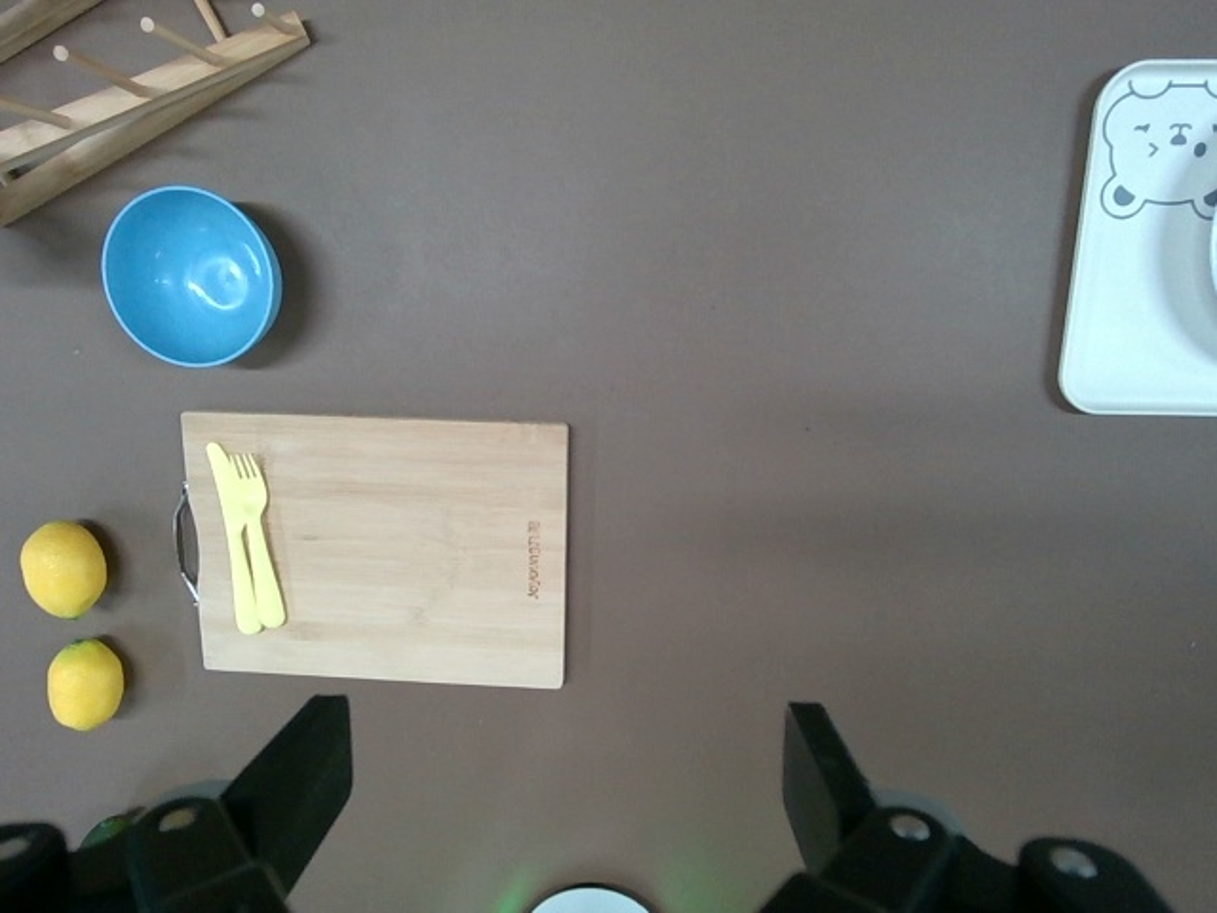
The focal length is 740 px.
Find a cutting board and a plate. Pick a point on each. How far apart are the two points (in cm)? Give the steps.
Cutting board: at (415, 533), depth ≈ 63.2 cm
Plate: at (1138, 350), depth ≈ 59.4 cm
Gap across the image ≈ 61.5 cm
Depth gap = 63.2 - 59.4 = 3.8 cm
Distance = sqrt(gap across the image^2 + depth gap^2) = sqrt(61.5^2 + 3.8^2) = 61.6 cm
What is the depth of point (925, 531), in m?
0.633
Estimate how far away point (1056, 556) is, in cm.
63.3
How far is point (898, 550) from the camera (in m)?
0.637
